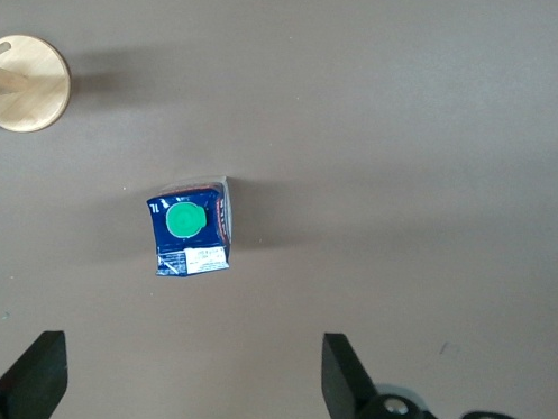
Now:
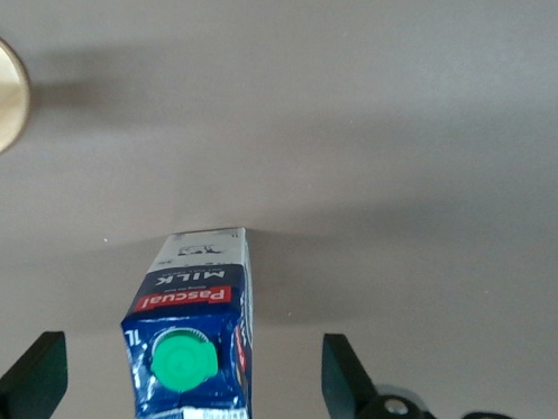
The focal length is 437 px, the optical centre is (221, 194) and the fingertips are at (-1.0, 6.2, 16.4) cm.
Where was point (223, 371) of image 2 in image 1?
[210, 225]
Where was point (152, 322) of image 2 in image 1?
[166, 200]
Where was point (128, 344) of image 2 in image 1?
[151, 211]
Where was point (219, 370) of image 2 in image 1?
[207, 224]
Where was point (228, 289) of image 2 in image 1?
[212, 184]
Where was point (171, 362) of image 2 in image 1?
[178, 219]
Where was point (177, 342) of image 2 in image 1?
[182, 207]
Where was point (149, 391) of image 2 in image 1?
[165, 239]
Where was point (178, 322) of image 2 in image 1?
[182, 200]
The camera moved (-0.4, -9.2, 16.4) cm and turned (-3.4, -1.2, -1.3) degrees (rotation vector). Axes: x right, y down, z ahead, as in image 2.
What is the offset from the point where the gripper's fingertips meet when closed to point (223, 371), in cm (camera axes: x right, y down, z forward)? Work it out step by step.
Same point in image 1: (210, 225)
Lens distortion: small
Without the rotation = (210, 225) rotated by (3.4, 1.2, 1.3) degrees = (219, 199)
Shift in y = 199 − 371 = -172 px
Pixels from centre = 199 − 194 = 5 px
Depth = (focal length × move down − pixels from centre × move ahead) / shift = (437 × (-9.2) − 5 × 16.4) / (-172) = (-4020.4 − 82) / (-172) = -4102.4 / (-172) = 23.9 cm
Right of the camera = (x − centre x) × depth / focal length = (223 − 221) × 23.9 / 437 = 0.1 cm
Down from the camera = (y − centre y) × depth / focal length = (371 − 194) × 23.9 / 437 = 9.7 cm
Offset = (right, down, depth) − fingertips = (0.1, 9.7, 23.9) − (-1.0, 6.2, 16.4) = (1.1, 3.5, 7.5) cm
Would closing now pinch that exact spot? no
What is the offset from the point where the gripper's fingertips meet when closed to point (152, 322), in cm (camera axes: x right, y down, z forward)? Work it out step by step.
Same point in image 1: (166, 200)
Lens distortion: small
Without the rotation = (166, 200) rotated by (3.4, 1.2, 1.3) degrees = (175, 173)
Shift in y = 173 − 322 = -149 px
Pixels from centre = 173 − 194 = -21 px
Depth = (focal length × move down − pixels from centre × move ahead) / shift = (437 × (-9.2) − (-21) × 16.4) / (-149) = (-4020.4 − (-344.4)) / (-149) = -3676 / (-149) = 24.7 cm
Right of the camera = (x − centre x) × depth / focal length = (152 − 221) × 24.7 / 437 = -3.9 cm
Down from the camera = (y − centre y) × depth / focal length = (322 − 194) × 24.7 / 437 = 7.2 cm
Offset = (right, down, depth) − fingertips = (-3.9, 7.2, 24.7) − (-1.0, 6.2, 16.4) = (-2.9, 1.0, 8.3) cm
Would closing now pinch that exact spot? no
